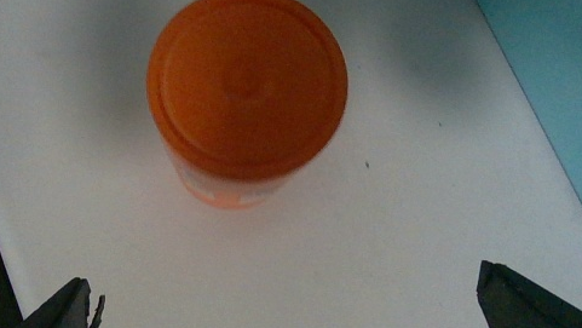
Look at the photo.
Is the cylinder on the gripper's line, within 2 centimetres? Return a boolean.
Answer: False
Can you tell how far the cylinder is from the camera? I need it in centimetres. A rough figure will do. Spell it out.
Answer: Eleven centimetres.
